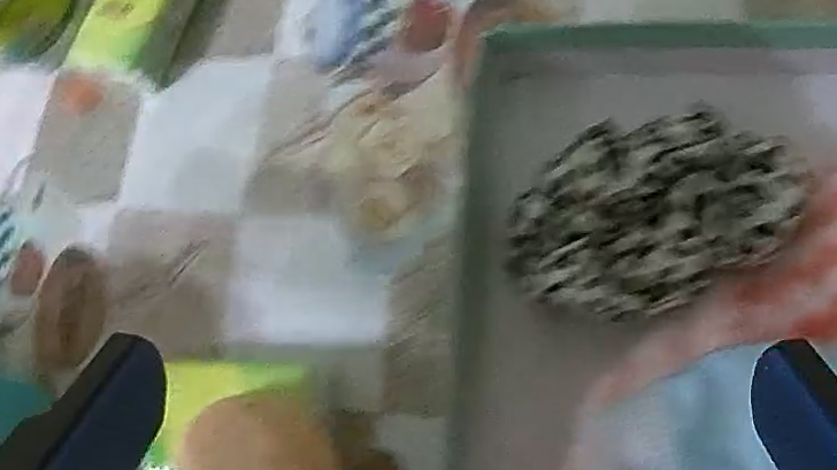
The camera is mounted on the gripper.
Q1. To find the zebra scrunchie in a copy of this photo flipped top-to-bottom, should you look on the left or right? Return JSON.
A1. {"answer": "right"}

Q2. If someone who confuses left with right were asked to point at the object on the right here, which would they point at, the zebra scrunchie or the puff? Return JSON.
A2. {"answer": "the puff"}

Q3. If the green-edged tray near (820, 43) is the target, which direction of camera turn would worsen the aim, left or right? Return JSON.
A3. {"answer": "left"}

